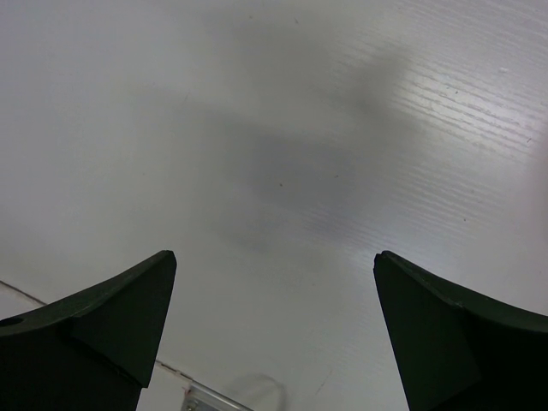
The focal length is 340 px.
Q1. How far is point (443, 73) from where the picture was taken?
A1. 19.9 centimeters.

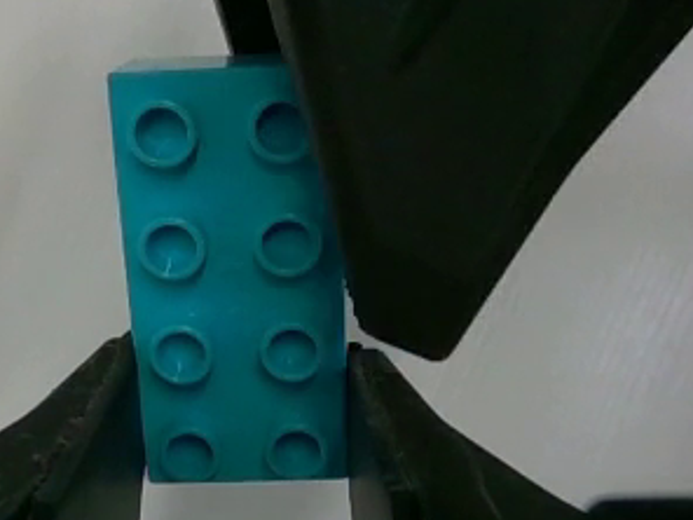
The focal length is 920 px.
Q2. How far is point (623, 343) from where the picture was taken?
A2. 39.5 centimeters.

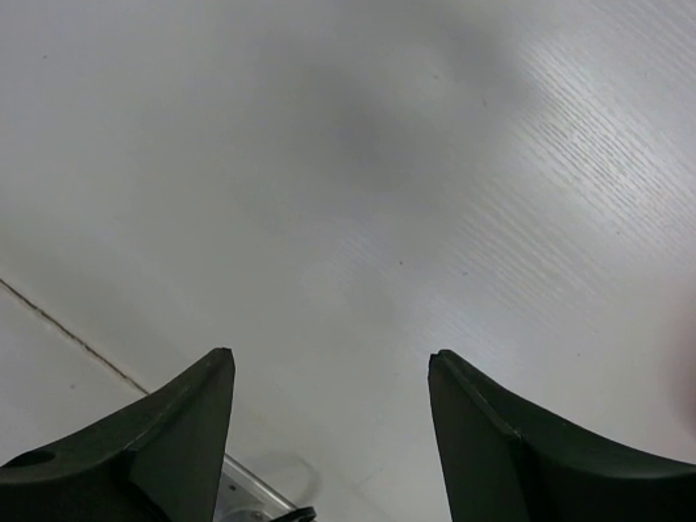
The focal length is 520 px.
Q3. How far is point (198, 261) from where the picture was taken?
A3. 37.3 centimeters.

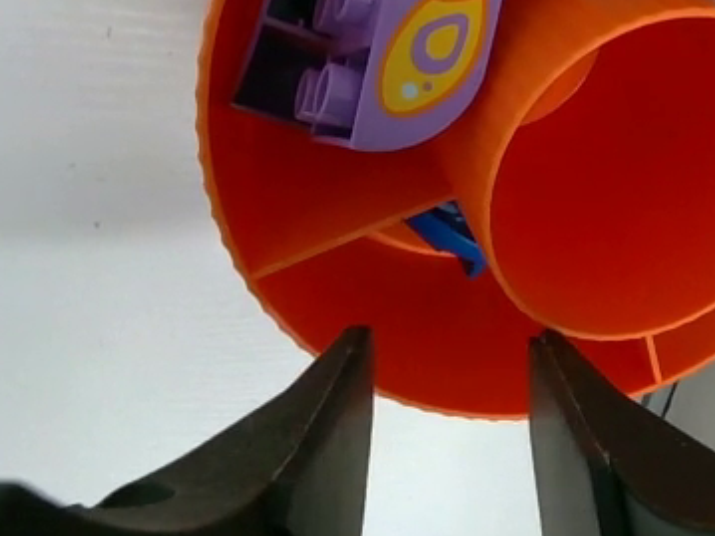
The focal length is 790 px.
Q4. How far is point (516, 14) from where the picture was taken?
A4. 12.9 centimeters.

